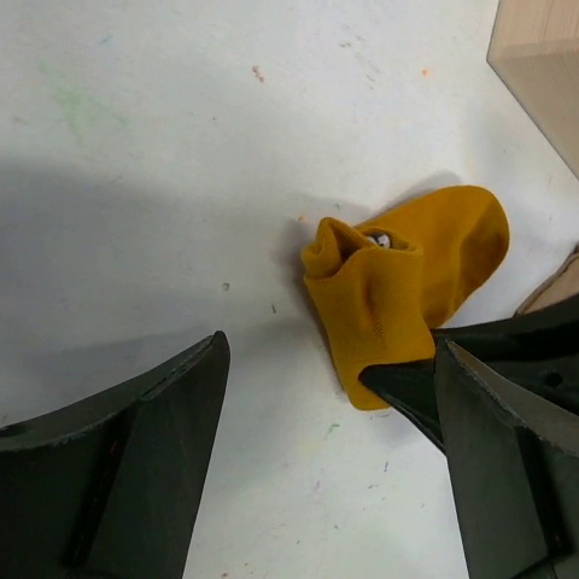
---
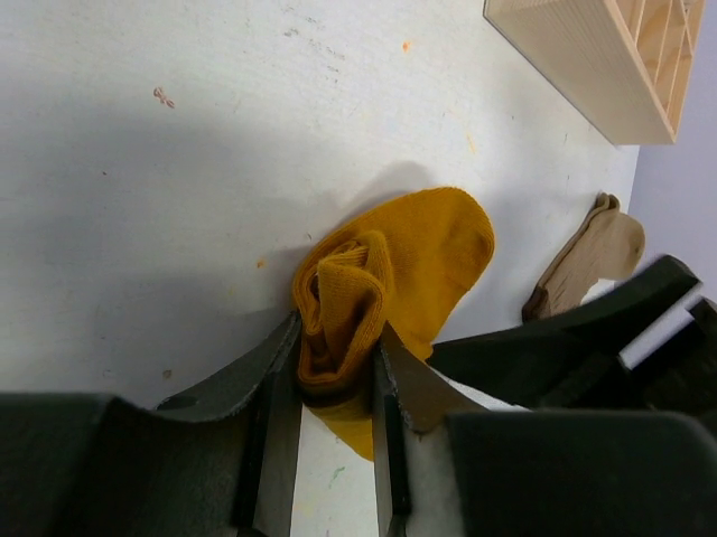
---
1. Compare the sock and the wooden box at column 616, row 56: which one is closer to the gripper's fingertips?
The sock.
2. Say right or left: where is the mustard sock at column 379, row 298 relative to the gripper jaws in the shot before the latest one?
Right.
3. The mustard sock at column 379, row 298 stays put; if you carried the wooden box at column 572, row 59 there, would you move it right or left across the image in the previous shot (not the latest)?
Left.
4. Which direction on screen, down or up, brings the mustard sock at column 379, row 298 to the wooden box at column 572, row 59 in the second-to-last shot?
Up.
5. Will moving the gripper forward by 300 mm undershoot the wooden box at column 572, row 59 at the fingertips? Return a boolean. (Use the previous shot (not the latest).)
False
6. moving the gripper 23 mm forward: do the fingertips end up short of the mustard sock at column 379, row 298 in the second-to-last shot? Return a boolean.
True
